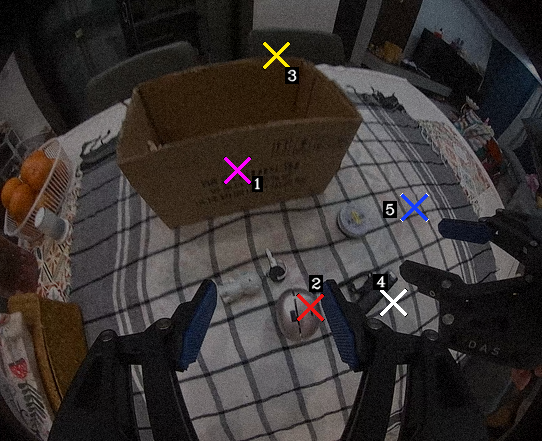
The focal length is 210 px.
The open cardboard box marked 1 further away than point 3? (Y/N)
N
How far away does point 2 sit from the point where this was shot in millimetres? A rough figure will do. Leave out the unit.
219
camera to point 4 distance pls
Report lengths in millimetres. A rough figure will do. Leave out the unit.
250
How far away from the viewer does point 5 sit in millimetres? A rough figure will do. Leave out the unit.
314
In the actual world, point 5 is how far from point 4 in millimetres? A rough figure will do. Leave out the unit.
181
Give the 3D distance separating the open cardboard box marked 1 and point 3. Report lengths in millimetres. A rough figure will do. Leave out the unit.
591
